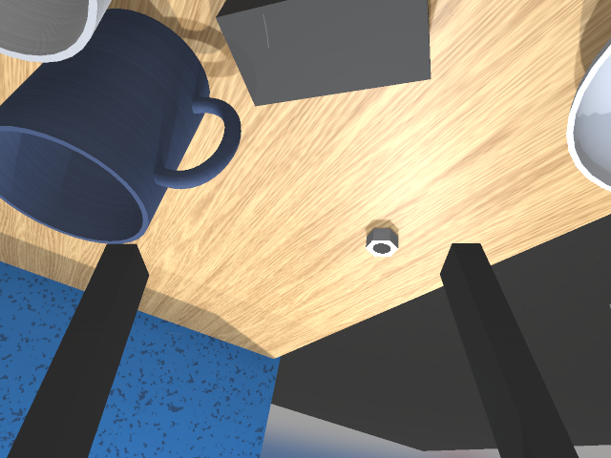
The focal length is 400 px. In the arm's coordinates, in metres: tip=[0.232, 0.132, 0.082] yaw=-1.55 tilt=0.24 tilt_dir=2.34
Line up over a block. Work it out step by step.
Block: at (326, 45)
Where the gripper would land: (337, 61)
Gap right in the image ≈ -0.006 m
Gap up in the image ≈ 0.007 m
Image right, in the arm's axes = (cos(yaw), sin(yaw)) = (cos(-1.55), sin(-1.55)) = (0.021, -1.000)
Image up, in the arm's axes = (-sin(yaw), cos(yaw)) = (1.000, 0.021)
Move = gap right × image right + gap up × image up = -0.006 × (0.021, -1.000) + 0.007 × (1.000, 0.021) = (0.007, 0.006) m
Target = tip + move = (0.232, 0.132) + (0.007, 0.006) = (0.239, 0.138) m
Length of the move = √(0.007² + 0.006²) = 0.009 m
Lined up already (within 0.02 m)? 0.009 < 0.02, so yes
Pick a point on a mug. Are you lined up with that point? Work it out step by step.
Mug: at (113, 123)
Where the gripper would land: (337, 61)
Gap right in the image ≈ -0.103 m
Gap up in the image ≈ -0.019 m
Image right, in the arm's axes = (cos(yaw), sin(yaw)) = (cos(-1.55), sin(-1.55)) = (0.021, -1.000)
Image up, in the arm's axes = (-sin(yaw), cos(yaw)) = (1.000, 0.021)
Move = gap right × image right + gap up × image up = -0.103 × (0.021, -1.000) + (-0.019) × (1.000, 0.021) = (-0.021, 0.103) m
Target = tip + move = (0.232, 0.132) + (-0.021, 0.103) = (0.211, 0.235) m
Length of the move = √((-0.021)² + 0.103²) = 0.105 m
Lined up (within 0.02 m)? 0.105 ≥ 0.02, so no
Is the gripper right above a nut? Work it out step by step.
Nut: at (382, 238)
Where the gripper would land: (337, 61)
Gap right in the image ≈ 0.052 m
Gap up in the image ≈ -0.183 m
Image right, in the arm's axes = (cos(yaw), sin(yaw)) = (cos(-1.55), sin(-1.55)) = (0.021, -1.000)
Image up, in the arm's axes = (-sin(yaw), cos(yaw)) = (1.000, 0.021)
Move = gap right × image right + gap up × image up = 0.052 × (0.021, -1.000) + (-0.183) × (1.000, 0.021) = (-0.182, -0.056) m
Target = tip + move = (0.232, 0.132) + (-0.182, -0.056) = (0.050, 0.076) m
Length of the move = √((-0.182)² + (-0.056)²) = 0.190 m
Lined up (within 0.02 m)? 0.190 ≥ 0.02, so no
